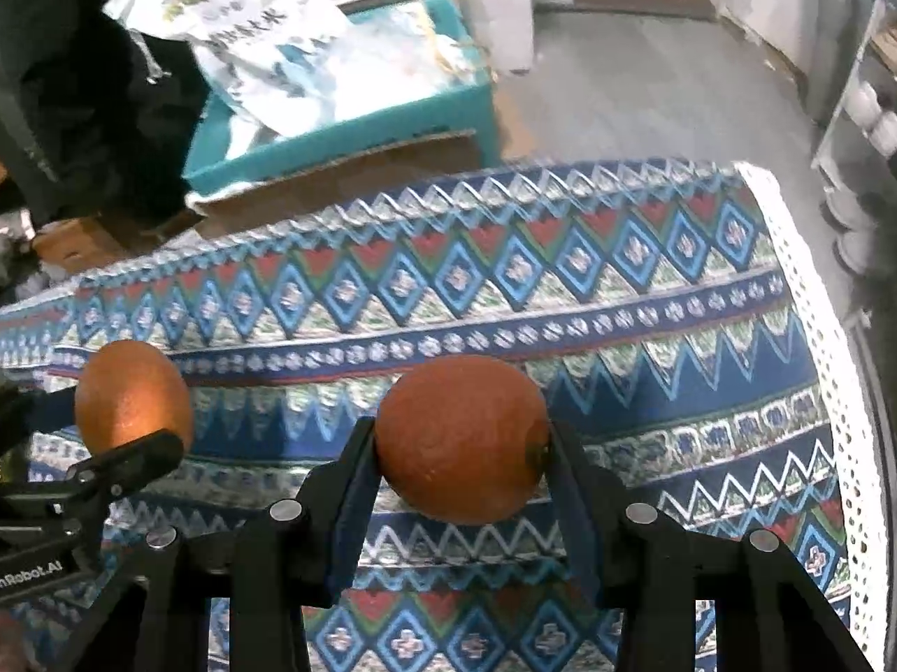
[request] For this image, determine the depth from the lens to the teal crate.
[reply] Its depth is about 15.4 inches.
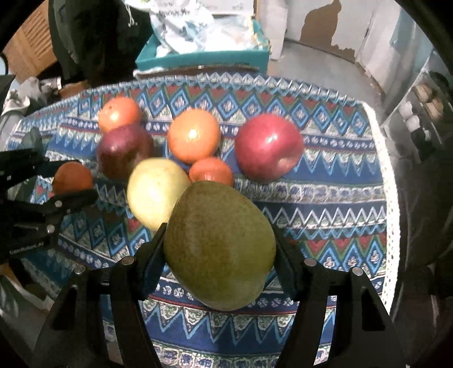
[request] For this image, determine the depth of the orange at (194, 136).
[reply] Its depth is about 6.8 inches.
